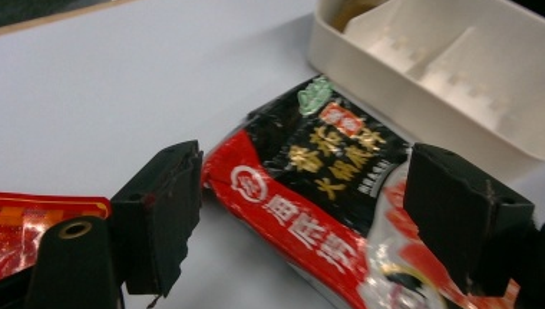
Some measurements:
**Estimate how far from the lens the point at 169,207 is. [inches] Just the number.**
3.0

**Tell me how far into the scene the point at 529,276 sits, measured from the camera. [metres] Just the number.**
0.067

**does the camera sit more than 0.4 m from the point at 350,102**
No

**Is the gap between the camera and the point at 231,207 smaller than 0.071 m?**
No

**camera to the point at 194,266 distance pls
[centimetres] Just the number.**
17.5

